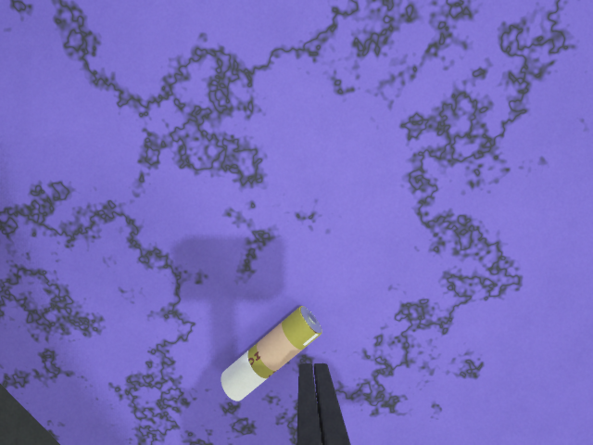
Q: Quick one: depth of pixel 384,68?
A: 16.1 cm
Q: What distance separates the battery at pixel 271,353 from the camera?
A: 17.4 cm
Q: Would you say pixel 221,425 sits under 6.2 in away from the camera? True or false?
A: false
